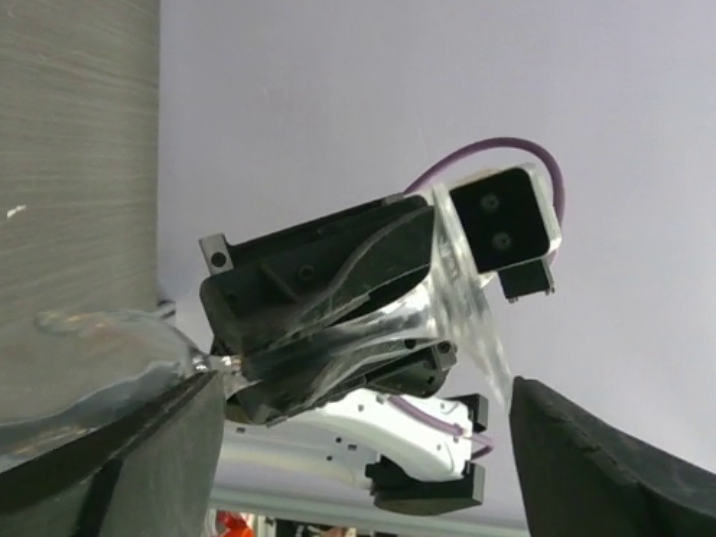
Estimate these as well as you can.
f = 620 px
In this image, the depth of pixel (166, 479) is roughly 0.099 meters.
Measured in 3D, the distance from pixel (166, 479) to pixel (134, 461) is 0.013 meters.
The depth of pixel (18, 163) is 0.573 meters.
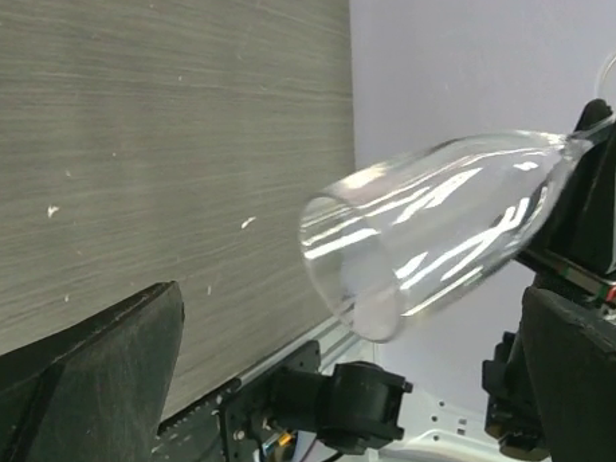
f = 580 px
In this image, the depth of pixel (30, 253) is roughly 0.396 meters.
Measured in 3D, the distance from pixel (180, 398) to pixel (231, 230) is 0.166 meters.
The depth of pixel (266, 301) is 0.652 meters.
